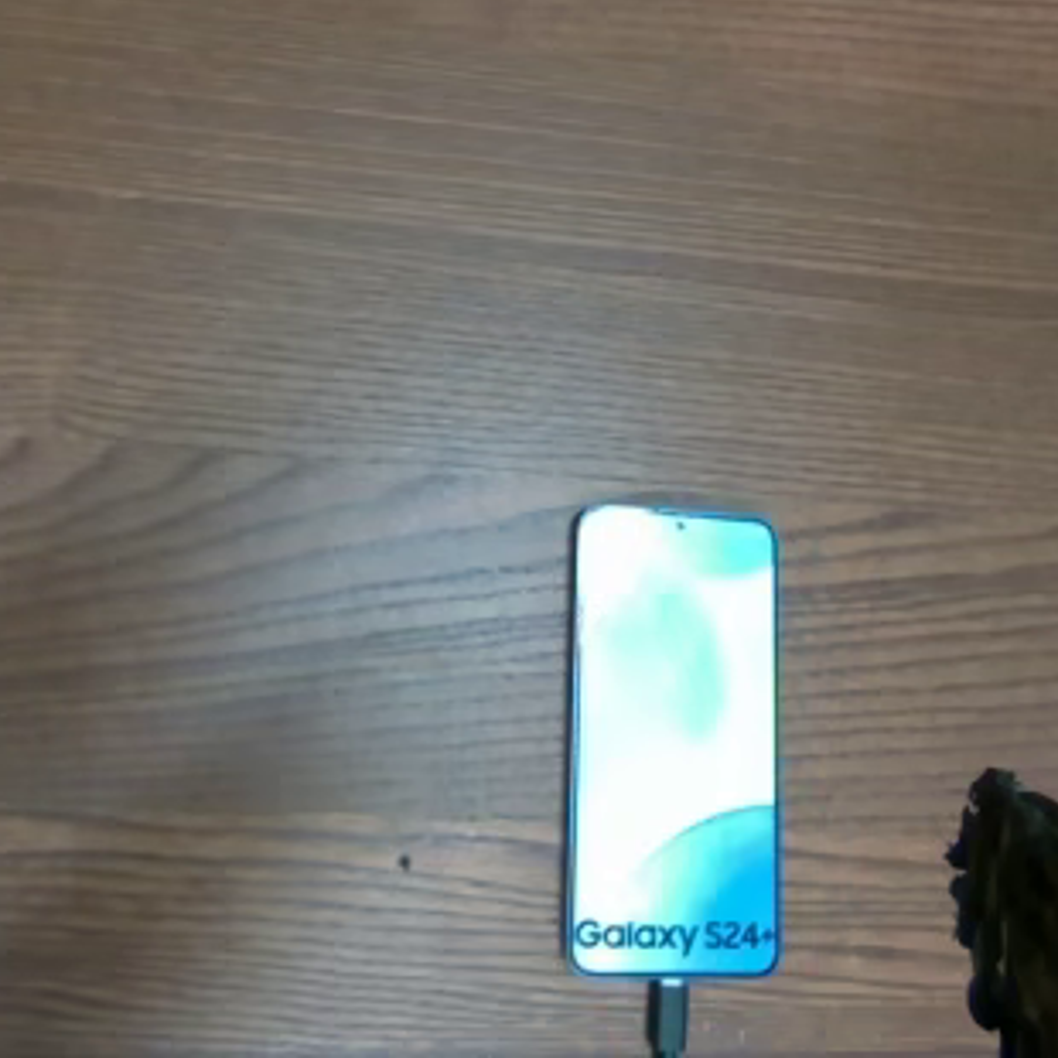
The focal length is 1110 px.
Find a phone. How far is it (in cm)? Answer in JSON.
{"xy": [674, 568], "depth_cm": 39.4}
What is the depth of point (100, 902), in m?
0.35
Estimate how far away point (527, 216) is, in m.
0.42
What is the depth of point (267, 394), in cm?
39.0
